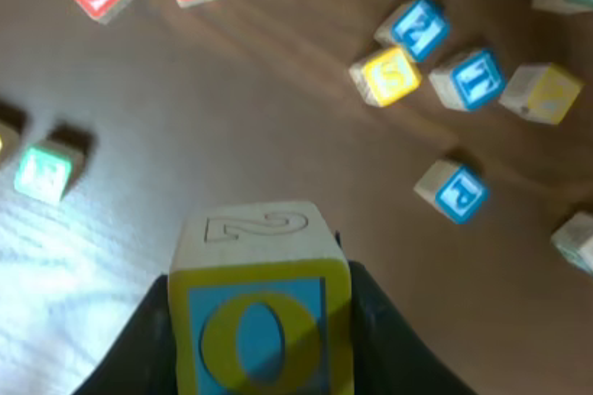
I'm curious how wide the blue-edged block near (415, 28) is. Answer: 3.6 centimeters
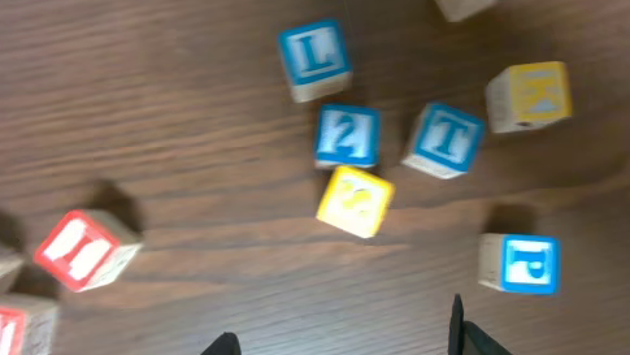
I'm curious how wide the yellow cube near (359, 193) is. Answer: 3.2 centimeters
